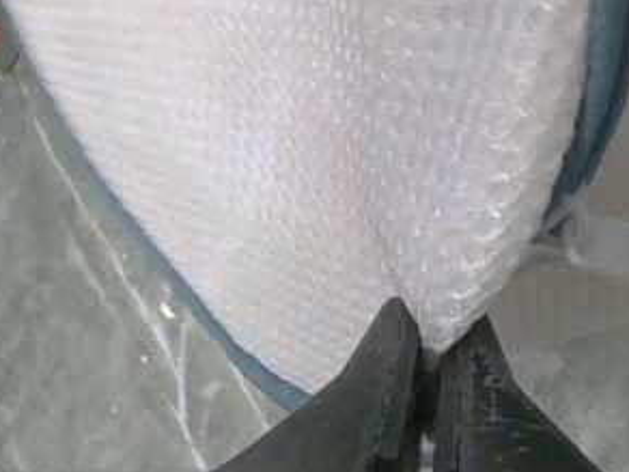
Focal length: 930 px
Question: What's the distance to point column 541, row 126 from the camera position?
Answer: 10 cm.

Question: camera to point column 483, row 429 distance pls
Answer: 9 cm.

Question: Is point column 182, row 46 located more distant from the camera compared to point column 98, row 354? Reply YES or NO.
Answer: NO.

Question: what depth is point column 505, row 14 at
Answer: 10 cm.

Question: Looking at this photo, what's the depth of point column 147, row 412?
Answer: 35 cm.

Question: I want to know how far point column 406, row 341 is from point column 147, row 412.
Answer: 25 cm.

Question: What's the camera's distance to point column 406, row 341?
Answer: 12 cm.

